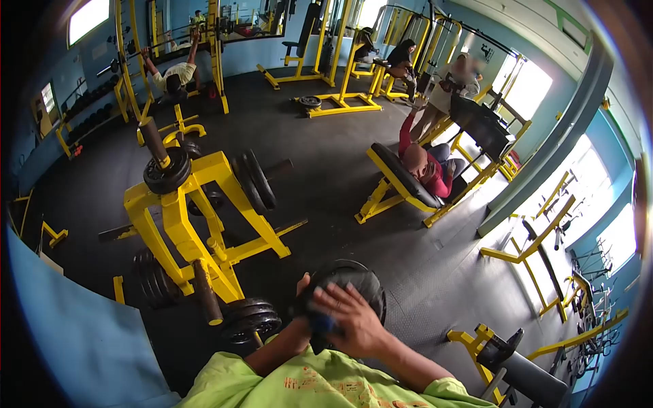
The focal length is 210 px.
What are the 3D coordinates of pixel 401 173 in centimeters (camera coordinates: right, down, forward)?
(43.3, -19.6, 118.4)

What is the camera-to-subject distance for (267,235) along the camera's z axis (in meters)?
1.076

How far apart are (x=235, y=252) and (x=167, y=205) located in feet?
2.241

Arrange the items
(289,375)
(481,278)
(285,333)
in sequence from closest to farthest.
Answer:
(289,375)
(285,333)
(481,278)

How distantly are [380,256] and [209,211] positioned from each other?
1239 millimetres

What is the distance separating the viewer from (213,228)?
43.65 inches

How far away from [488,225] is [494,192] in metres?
0.912

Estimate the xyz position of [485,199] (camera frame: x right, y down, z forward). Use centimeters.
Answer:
(215.8, -10.3, 227.6)

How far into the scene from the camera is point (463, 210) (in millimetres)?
1968

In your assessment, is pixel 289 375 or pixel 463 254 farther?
pixel 463 254

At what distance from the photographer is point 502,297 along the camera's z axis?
1.495 m

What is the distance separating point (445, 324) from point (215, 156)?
6.064ft

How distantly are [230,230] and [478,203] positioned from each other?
278.2 centimetres

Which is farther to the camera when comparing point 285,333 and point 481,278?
point 481,278

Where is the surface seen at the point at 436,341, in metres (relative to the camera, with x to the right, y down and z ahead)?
(0.847, 1.060, 1.227)

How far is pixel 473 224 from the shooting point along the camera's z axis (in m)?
1.963

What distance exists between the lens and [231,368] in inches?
7.74

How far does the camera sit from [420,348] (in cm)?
121.5

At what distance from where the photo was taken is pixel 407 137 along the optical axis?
1.563 m

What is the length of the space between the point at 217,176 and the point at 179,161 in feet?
0.470

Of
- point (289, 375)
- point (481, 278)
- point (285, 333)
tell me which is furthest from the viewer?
point (481, 278)

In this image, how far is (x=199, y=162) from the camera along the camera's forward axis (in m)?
0.537
